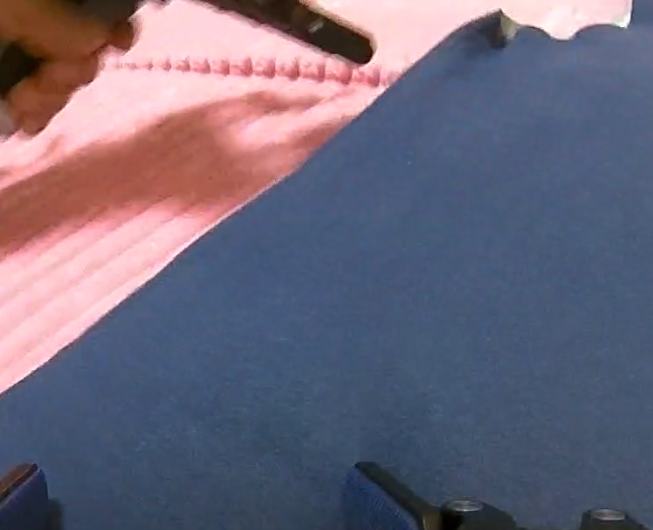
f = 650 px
I'd like the distance from the camera to pixel (402, 141). I'd estimate 26.6 centimeters.
Camera distance of pixel (641, 290)? Its depth is about 19.0 centimeters.
Would you say pixel (470, 241) or pixel (627, 63) is farther from the camera? I'd go with pixel (627, 63).
Would pixel (638, 214) be more than 30 centimeters from the camera in this shot? (yes/no) no
camera to pixel (388, 306) distance pls Roughly 19.4 centimeters from the viewpoint.
What's the z-distance of pixel (278, 24) from the camera? It's 25.3 centimeters away.
What's the spatial distance between pixel (641, 290) and pixel (470, 241)? It comes to 5.9 centimeters.
